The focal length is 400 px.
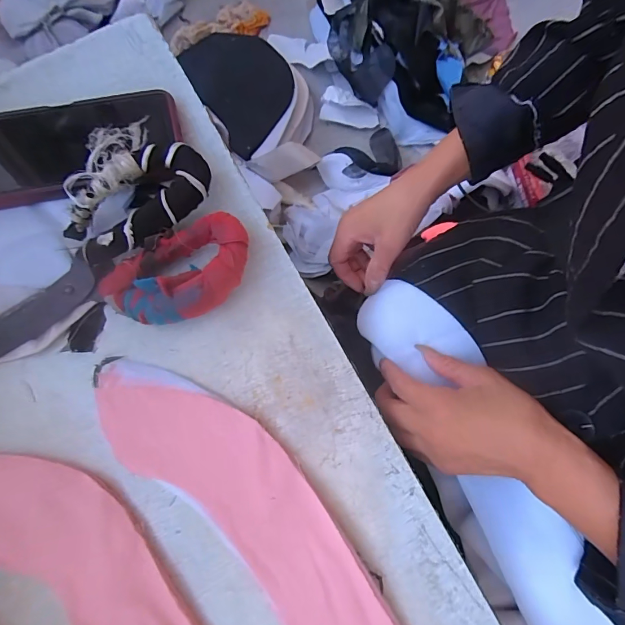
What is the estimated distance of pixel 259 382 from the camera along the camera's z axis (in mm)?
295

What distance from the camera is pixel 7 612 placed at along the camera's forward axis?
0.884ft

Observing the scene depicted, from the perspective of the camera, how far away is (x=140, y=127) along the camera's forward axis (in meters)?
0.296

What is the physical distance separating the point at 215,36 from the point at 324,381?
773mm

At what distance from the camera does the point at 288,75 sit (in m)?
0.750

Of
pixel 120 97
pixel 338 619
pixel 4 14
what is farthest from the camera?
pixel 4 14

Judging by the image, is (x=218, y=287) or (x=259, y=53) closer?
(x=218, y=287)

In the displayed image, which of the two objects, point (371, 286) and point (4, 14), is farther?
point (4, 14)

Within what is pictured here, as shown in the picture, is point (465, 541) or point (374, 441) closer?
point (374, 441)

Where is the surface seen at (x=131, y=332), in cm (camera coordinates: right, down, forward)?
(-13.8, 1.5, 30.3)

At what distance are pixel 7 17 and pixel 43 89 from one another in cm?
63.5

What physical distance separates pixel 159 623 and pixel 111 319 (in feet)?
0.679

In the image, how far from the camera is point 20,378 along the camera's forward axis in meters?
0.296

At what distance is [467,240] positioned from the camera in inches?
14.22

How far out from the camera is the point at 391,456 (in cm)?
28.4

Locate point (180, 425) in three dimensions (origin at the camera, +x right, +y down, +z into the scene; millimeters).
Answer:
(-91, 78, 275)

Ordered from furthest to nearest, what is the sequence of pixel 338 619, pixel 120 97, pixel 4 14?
pixel 4 14, pixel 120 97, pixel 338 619

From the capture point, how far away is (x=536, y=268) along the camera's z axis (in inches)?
12.52

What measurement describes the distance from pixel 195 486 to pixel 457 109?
0.362 m

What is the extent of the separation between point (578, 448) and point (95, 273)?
1.158 feet

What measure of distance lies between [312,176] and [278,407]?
591 millimetres

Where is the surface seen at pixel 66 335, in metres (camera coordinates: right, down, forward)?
(-0.184, 0.018, 0.298)

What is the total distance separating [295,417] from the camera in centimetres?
28.9
